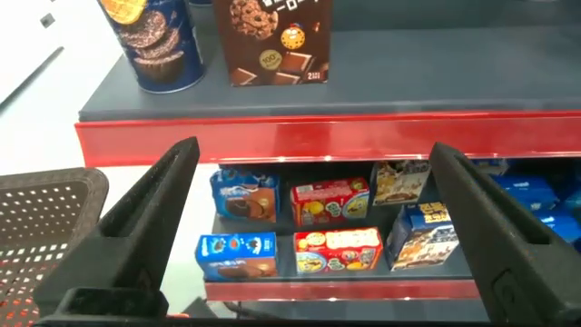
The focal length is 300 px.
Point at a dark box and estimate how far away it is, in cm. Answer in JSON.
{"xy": [275, 31], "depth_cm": 22.2}
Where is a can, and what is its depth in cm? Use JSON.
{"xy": [152, 25], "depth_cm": 22.0}
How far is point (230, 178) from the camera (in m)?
0.57
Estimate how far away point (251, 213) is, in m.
0.61
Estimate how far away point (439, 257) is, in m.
0.52
